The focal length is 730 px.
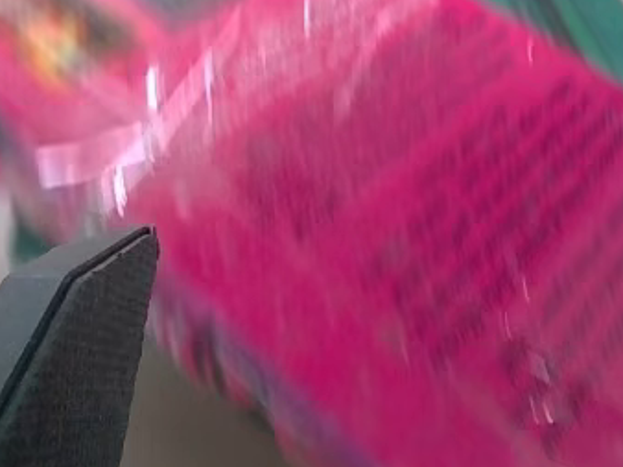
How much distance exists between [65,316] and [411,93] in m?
0.135

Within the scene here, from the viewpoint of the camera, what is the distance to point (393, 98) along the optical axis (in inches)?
7.37

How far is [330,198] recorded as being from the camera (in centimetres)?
16.3

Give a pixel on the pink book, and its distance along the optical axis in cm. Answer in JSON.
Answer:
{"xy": [389, 250], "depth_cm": 15.7}

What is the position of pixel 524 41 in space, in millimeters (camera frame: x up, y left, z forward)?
(57, -63, 211)

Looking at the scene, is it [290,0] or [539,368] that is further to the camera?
[290,0]

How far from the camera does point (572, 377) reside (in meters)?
0.144

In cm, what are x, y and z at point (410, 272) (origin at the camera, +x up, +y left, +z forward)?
(-0.8, -2.1, 15.4)

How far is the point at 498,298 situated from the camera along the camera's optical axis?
0.154 metres

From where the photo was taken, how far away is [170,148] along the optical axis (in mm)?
161

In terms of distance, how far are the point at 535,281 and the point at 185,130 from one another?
0.279ft

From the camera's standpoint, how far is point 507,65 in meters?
0.203

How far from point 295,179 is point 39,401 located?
4.06 inches

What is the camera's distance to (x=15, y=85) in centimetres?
16.2

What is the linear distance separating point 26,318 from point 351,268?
8.8cm

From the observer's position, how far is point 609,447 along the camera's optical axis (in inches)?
5.32
